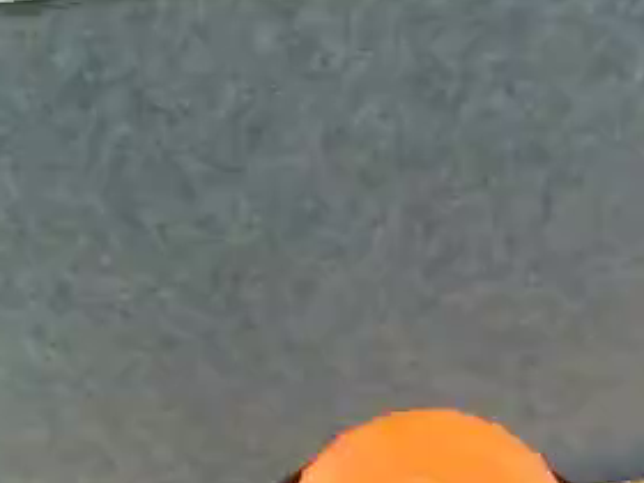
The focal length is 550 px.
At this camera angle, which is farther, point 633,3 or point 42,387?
point 42,387

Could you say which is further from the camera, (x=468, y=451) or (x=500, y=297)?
(x=500, y=297)

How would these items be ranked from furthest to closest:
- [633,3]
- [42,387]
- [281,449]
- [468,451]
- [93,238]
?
[281,449] > [42,387] > [93,238] > [633,3] > [468,451]

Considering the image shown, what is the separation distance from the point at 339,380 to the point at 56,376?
0.207m

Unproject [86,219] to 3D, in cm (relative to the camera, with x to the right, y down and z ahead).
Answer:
(-13.7, -0.8, 37.0)

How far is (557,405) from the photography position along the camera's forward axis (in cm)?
46.0

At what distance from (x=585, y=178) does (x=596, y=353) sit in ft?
0.542

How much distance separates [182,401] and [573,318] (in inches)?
12.66

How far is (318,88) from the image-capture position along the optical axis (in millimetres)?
326

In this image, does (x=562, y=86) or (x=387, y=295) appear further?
(x=387, y=295)

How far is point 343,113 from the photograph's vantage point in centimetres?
33.3

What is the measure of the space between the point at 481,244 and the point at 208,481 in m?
0.342

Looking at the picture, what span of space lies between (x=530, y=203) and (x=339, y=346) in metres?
0.175

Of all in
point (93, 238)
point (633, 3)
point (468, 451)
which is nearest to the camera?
point (468, 451)

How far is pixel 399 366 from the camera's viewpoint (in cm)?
43.3

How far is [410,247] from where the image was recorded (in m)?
0.376

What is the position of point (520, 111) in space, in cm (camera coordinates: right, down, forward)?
(11.5, -7.4, 32.8)

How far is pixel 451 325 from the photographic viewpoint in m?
0.412

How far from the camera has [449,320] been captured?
40.9 cm

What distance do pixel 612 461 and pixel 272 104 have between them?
47.5cm

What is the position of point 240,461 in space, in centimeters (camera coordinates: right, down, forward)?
(-7.8, 20.0, 49.4)

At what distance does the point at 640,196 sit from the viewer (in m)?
0.353

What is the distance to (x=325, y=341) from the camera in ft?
1.374
